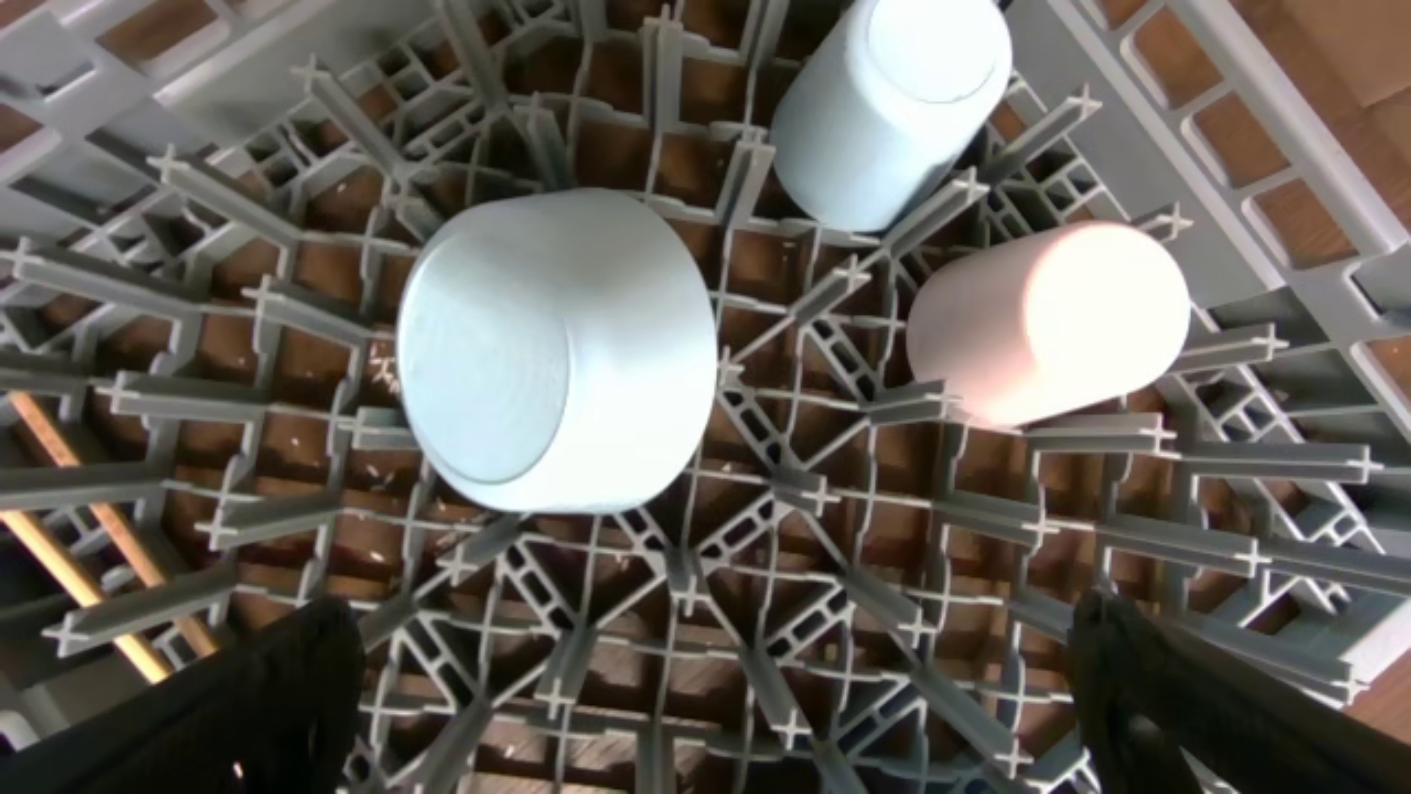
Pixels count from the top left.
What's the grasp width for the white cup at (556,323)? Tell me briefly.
Measured across, the white cup at (556,323) comes to 10.9 centimeters.

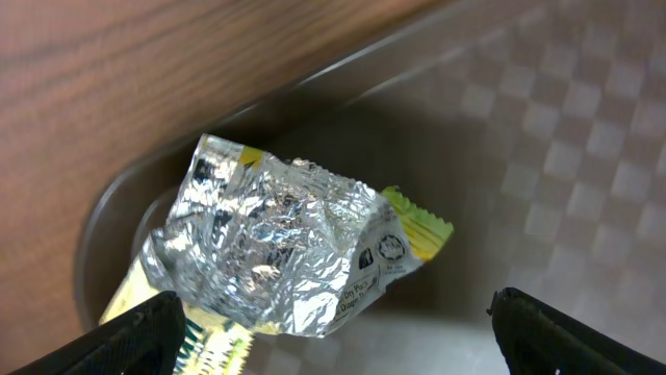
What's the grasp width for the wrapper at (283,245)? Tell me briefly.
Measured across, the wrapper at (283,245) comes to 5.4 centimeters.

